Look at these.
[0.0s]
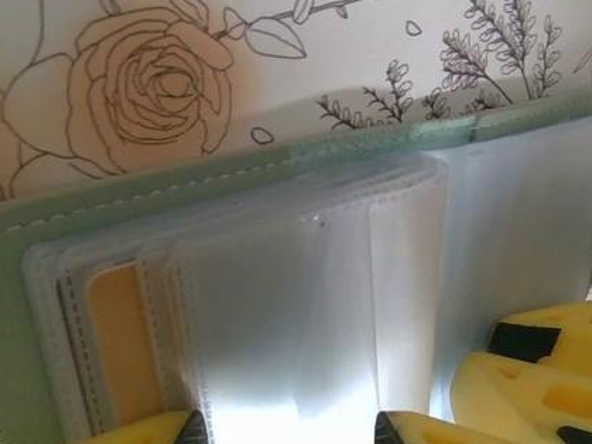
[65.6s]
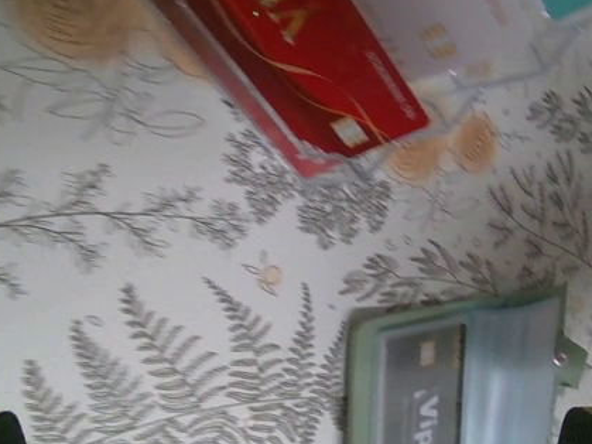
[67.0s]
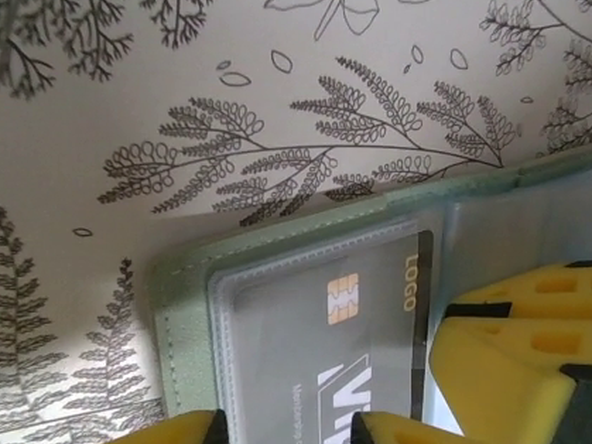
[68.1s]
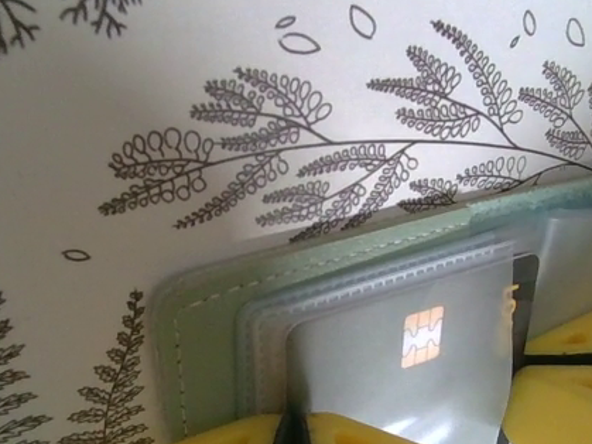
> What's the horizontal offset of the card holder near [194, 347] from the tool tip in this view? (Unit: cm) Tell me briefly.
I'd say 1.4 cm left.
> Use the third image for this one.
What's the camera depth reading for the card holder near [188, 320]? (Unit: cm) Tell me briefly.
About 11.0 cm from the camera.
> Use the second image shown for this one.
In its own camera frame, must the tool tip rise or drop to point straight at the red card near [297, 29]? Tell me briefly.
Go up.
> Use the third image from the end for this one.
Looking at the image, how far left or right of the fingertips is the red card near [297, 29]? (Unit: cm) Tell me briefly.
Something like 0.3 cm right.
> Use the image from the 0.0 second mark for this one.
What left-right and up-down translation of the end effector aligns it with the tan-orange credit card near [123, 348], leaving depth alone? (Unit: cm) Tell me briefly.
2.6 cm left and 1.8 cm up, roughly.
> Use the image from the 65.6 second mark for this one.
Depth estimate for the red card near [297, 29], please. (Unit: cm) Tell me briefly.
I'd say 16.8 cm.
